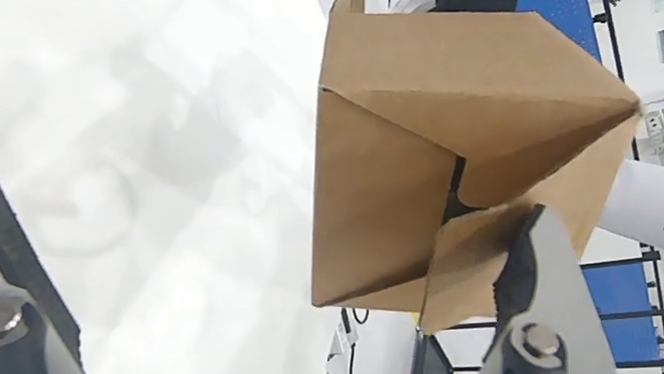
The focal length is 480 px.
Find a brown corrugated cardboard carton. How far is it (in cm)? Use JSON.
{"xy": [417, 95], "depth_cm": 11.5}
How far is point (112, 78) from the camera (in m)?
0.359
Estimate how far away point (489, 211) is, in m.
0.121
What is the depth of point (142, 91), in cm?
38.3
